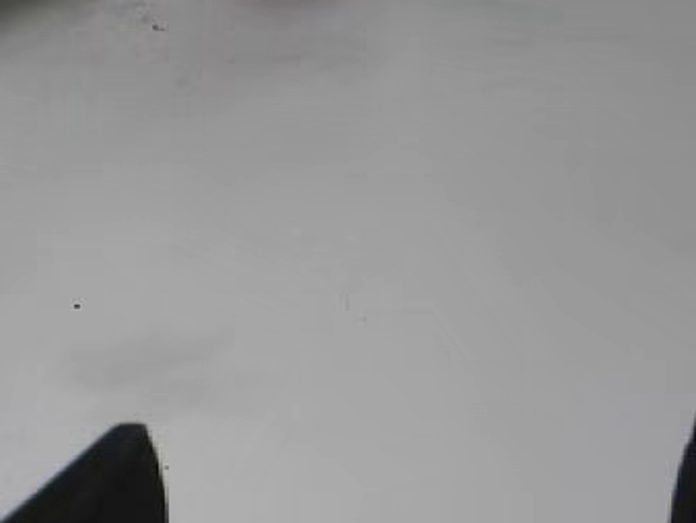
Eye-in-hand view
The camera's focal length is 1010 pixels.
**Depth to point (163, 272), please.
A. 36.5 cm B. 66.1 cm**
A.

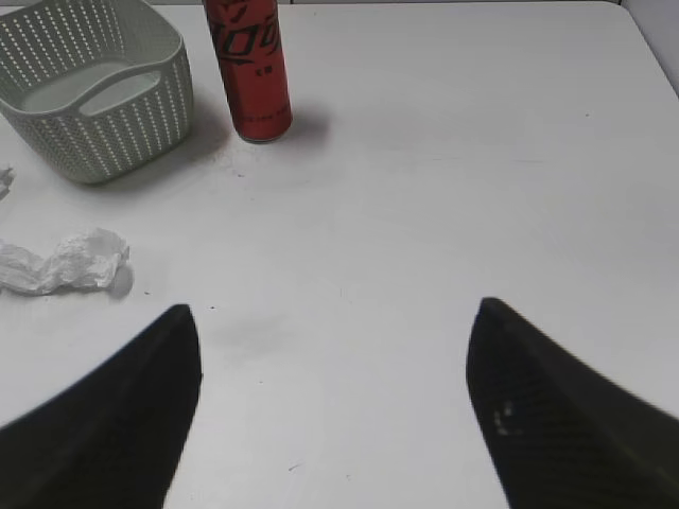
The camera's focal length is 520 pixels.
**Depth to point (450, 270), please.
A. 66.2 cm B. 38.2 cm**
B.

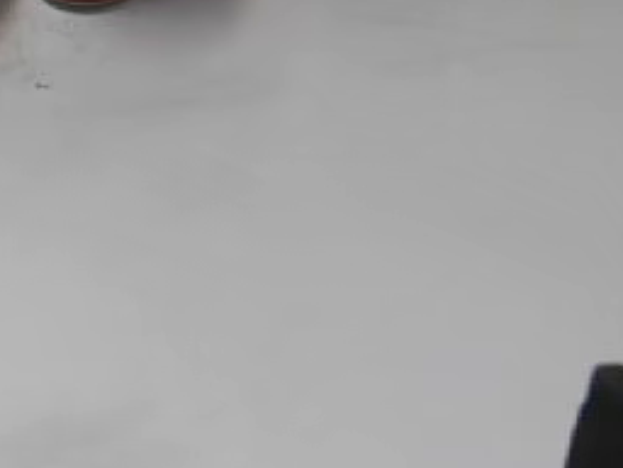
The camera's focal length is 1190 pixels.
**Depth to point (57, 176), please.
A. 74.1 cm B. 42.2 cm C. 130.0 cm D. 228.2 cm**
B.

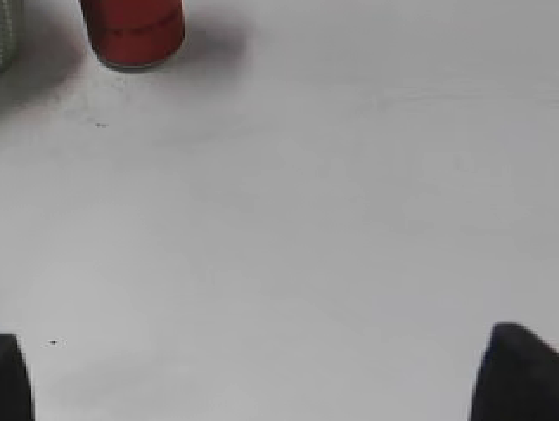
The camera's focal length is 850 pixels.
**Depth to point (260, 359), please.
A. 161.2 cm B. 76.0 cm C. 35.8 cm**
C.

